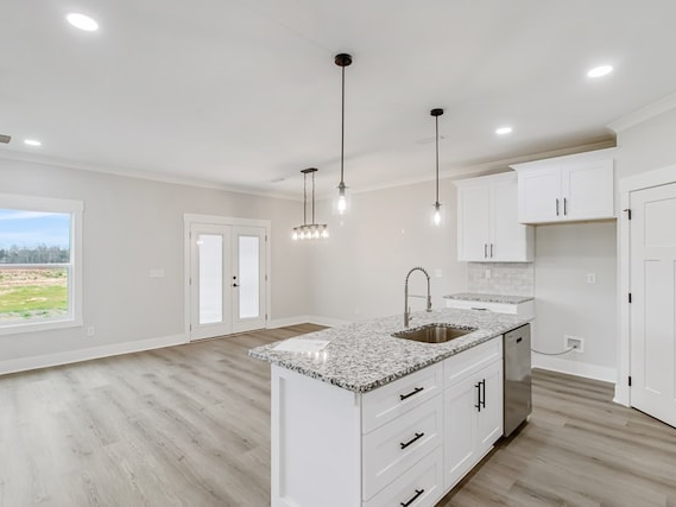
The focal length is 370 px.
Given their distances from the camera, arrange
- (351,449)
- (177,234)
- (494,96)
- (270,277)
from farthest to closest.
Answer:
1. (270,277)
2. (177,234)
3. (494,96)
4. (351,449)

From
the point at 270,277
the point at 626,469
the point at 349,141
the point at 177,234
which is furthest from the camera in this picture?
the point at 270,277

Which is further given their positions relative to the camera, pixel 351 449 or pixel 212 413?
pixel 212 413

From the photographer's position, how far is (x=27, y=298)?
494cm

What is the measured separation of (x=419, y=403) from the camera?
1.92 m

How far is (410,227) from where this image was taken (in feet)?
20.2

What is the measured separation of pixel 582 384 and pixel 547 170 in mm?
2474

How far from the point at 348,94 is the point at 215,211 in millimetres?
4336

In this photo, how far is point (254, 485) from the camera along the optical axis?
238 cm

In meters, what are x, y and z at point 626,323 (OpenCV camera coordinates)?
(2.82, 0.68, 3.50)

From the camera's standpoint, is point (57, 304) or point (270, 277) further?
point (270, 277)

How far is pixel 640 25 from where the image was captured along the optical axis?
6.90 ft

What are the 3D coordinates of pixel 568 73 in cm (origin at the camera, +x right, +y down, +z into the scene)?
(170, -133, 266)

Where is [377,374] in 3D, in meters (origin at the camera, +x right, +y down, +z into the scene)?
(0.18, 0.55, 1.65)

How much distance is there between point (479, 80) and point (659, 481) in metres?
3.03

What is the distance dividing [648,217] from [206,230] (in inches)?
241

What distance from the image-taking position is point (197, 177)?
616 cm

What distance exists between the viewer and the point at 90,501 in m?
2.24

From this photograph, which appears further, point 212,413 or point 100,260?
point 100,260

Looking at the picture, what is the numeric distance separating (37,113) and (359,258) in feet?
16.3

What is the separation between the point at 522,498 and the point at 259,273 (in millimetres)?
5858

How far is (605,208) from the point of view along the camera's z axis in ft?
12.3

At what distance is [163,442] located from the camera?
9.63 feet
